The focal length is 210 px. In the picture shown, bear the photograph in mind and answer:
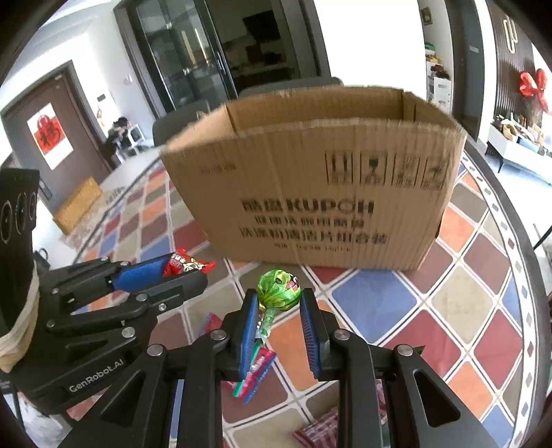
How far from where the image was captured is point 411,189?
0.117m

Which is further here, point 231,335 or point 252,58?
point 252,58

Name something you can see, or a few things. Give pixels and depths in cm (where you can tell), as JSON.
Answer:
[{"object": "box", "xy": [310, 192], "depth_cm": 14.4}, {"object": "red checked packet", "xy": [320, 430]}, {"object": "lollipop", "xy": [278, 286], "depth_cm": 11.3}]

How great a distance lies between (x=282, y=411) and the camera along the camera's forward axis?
0.445ft

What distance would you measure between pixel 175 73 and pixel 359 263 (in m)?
1.987

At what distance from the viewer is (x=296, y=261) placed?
219 mm

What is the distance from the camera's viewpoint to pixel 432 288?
0.171m

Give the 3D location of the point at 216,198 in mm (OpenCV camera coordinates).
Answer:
(-52, -33, 172)

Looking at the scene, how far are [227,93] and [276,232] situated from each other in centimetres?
160.5

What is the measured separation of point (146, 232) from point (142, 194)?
0.644 feet

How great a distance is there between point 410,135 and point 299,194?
0.278 ft

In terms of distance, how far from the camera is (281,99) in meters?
0.217

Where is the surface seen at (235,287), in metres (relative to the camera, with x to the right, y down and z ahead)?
(-0.049, 0.057, 0.231)

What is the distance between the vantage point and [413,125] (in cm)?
8.7

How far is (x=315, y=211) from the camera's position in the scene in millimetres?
156

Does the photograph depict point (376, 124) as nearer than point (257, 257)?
Yes

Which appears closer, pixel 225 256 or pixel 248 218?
pixel 248 218

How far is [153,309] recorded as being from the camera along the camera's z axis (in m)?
0.092
